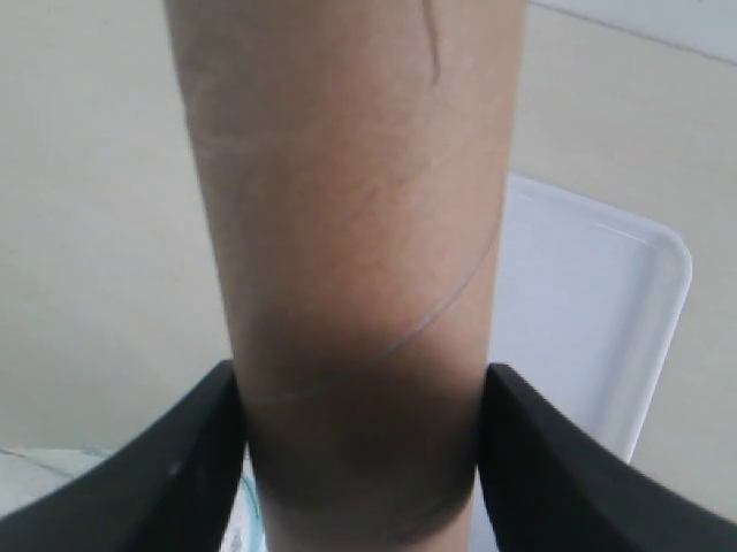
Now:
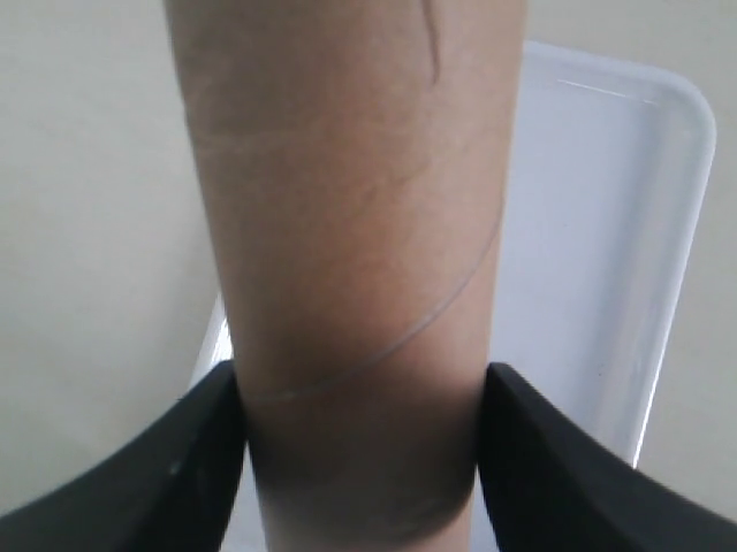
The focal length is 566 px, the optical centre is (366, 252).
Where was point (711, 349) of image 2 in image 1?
[680, 419]
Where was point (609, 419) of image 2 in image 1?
hidden
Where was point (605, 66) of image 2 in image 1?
[621, 216]
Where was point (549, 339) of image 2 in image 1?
[566, 395]
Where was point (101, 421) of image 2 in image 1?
hidden
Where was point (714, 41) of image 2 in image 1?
[698, 211]
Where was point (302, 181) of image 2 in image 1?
moved
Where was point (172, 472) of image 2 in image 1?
on the gripper
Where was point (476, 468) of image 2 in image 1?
on the gripper
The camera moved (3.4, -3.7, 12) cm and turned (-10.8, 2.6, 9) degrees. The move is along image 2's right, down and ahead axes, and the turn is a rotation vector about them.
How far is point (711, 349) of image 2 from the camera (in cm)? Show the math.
Match in image 1: (680, 419)
Lens distortion: small
With the camera's turn undone = (680, 419) rotated by (10.8, -2.6, -9) degrees = (652, 260)
Shift in y = 260 - 349 = -89 px
Pixels from centre = 260 - 252 = 8 px
Depth = (focal length × move down - pixels from centre × move ahead) / shift = (566 × (-3.7) - 8 × 12) / (-89) = (-2094.2 - 96) / (-89) = -2190.2 / (-89) = 24.6 cm
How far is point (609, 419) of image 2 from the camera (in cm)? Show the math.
Match in image 1: hidden, so can't triangulate
Depth ≈ 24.6 cm
